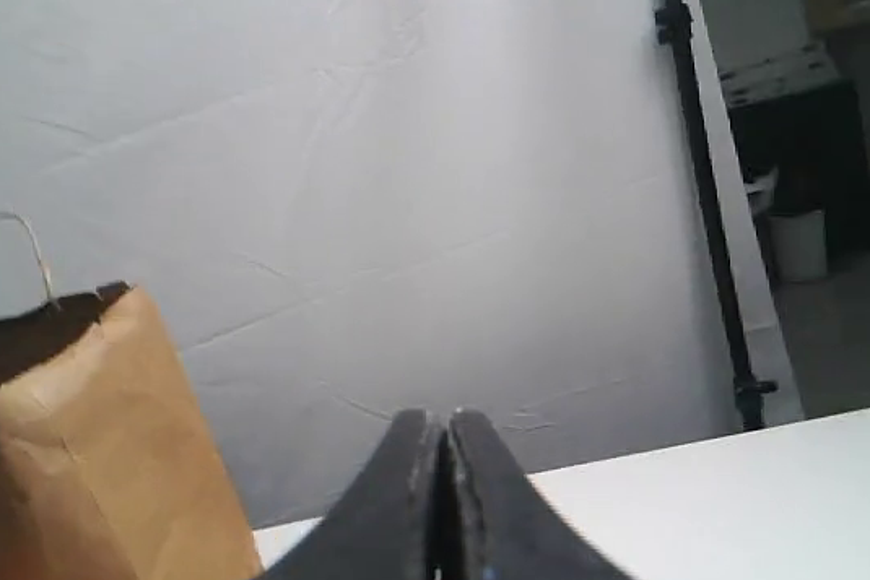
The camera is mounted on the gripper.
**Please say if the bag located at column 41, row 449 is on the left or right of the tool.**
Left

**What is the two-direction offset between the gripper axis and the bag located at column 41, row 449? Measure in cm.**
Left: 18.5 cm; down: 13.6 cm

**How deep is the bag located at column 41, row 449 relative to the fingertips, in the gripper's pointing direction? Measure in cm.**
23.9 cm

